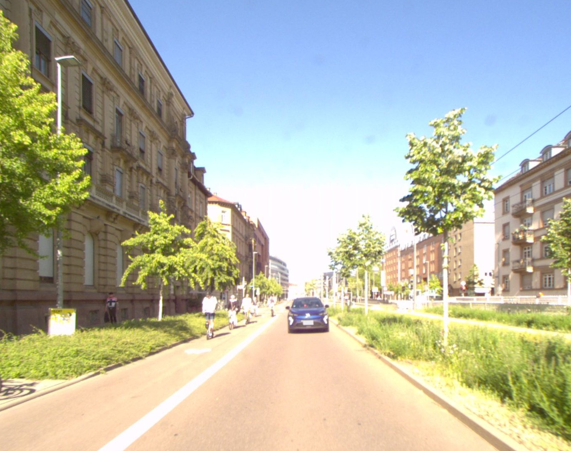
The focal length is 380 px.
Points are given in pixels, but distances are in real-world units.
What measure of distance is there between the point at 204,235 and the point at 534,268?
3425cm

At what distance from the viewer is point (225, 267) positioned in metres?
26.9

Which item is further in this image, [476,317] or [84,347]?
[476,317]

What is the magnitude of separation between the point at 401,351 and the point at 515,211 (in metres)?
44.5

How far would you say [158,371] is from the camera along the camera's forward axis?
868 cm

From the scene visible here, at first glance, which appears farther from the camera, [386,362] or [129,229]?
[129,229]

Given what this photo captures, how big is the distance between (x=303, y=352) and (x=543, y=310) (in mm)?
16925

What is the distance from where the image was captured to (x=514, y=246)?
4391 centimetres

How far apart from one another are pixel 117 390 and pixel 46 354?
2288mm

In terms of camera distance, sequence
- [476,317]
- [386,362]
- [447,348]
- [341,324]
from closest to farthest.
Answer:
1. [447,348]
2. [386,362]
3. [341,324]
4. [476,317]

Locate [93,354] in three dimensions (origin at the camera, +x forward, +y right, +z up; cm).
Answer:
(859, -448, -300)

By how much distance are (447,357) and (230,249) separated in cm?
2220

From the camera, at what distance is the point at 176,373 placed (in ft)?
27.4

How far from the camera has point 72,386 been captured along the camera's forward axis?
23.4 feet

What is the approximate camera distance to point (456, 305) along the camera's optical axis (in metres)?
32.4

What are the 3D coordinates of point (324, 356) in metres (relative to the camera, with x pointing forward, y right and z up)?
(10.21, 1.12, -3.69)

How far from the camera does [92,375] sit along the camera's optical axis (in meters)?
7.74

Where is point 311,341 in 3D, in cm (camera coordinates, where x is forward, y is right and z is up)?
(1365, 97, -434)

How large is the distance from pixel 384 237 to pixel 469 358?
11.1m

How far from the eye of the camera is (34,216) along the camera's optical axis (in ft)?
27.7

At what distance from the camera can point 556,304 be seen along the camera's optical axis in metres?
22.6

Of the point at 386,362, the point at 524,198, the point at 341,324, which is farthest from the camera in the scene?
the point at 524,198

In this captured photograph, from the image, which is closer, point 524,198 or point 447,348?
point 447,348
